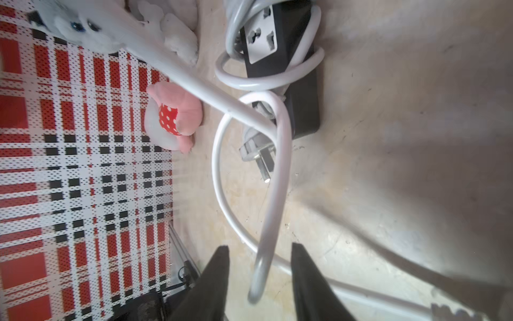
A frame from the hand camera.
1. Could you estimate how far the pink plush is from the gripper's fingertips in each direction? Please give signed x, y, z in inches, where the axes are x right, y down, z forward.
-6.0, -5.9, 8.5
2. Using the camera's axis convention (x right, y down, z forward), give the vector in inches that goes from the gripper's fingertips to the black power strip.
0.8, -5.5, 0.9
